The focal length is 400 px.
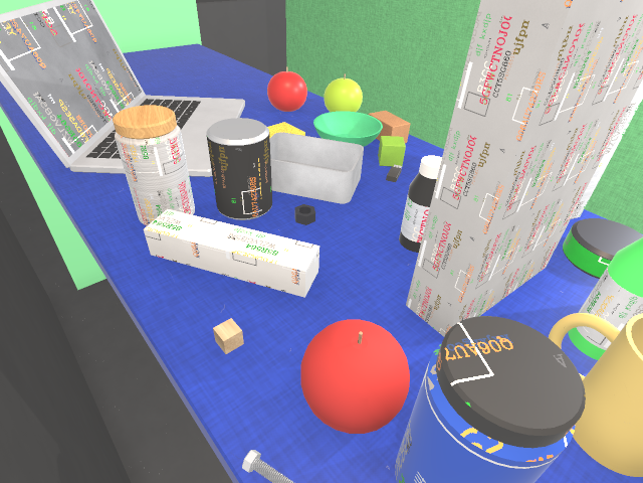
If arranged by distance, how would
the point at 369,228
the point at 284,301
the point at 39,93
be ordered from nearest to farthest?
the point at 284,301, the point at 369,228, the point at 39,93

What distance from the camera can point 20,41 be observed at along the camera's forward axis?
0.549 m

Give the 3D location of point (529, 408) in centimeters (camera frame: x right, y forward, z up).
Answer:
(9.2, 17.7, -7.4)

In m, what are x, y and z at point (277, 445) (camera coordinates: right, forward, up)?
(-0.032, 0.295, -0.150)

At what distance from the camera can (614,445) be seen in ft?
0.914

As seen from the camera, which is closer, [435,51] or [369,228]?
[369,228]

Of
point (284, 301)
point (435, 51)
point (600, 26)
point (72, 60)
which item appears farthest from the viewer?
point (435, 51)

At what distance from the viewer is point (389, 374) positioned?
10.58 inches

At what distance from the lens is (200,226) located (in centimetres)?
43.9

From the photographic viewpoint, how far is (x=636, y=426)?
26.1 centimetres

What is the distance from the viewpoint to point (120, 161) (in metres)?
0.603

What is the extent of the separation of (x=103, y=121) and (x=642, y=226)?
1070 mm

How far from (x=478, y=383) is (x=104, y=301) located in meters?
1.439

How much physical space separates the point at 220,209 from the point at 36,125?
29.0 cm

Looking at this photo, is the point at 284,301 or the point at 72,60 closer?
the point at 284,301

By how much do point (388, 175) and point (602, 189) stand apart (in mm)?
570

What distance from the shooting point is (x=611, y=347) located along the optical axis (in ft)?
0.914

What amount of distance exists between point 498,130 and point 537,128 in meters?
0.023

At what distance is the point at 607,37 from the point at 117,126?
0.428m

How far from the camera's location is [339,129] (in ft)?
2.423

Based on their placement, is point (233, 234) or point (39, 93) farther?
point (39, 93)

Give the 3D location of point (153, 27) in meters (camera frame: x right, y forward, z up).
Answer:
(-0.485, 1.152, 0.616)

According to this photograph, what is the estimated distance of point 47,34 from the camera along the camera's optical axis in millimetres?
602
